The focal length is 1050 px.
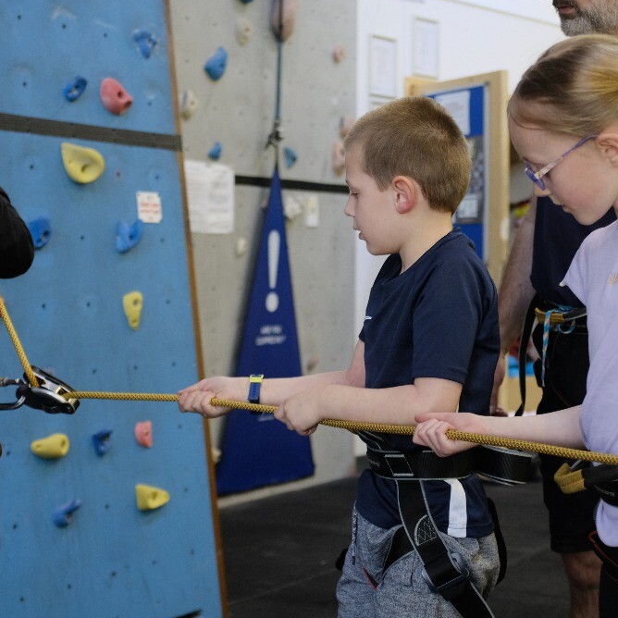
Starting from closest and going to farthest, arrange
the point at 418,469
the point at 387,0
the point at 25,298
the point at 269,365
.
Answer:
the point at 418,469 < the point at 25,298 < the point at 269,365 < the point at 387,0

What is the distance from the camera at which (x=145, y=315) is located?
282 cm

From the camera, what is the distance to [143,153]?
9.28 ft

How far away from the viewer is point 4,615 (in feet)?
8.00

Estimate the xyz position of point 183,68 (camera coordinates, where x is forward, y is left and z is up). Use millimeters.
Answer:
(4131, 497, 953)

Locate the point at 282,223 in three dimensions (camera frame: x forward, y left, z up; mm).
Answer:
(4592, 115, 374)

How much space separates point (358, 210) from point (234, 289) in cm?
286

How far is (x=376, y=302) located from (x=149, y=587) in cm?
147

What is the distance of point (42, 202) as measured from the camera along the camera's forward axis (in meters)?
2.56

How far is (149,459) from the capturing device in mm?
2813

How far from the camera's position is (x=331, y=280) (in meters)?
5.01

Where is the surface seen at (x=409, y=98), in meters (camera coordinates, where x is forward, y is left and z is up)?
(1.65, -0.16, 0.33)

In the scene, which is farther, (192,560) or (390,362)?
(192,560)

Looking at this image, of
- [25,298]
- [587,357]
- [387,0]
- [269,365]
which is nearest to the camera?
[587,357]

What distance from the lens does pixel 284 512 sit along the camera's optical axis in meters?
4.40

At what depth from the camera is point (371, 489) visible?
1617 millimetres

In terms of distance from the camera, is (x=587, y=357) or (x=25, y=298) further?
(x=25, y=298)

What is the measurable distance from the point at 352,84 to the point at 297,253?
918 millimetres

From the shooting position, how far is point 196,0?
4155 millimetres

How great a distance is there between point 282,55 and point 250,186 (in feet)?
2.03

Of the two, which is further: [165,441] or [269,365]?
[269,365]

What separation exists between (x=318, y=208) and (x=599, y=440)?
3.59m

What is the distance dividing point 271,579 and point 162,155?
57.6 inches
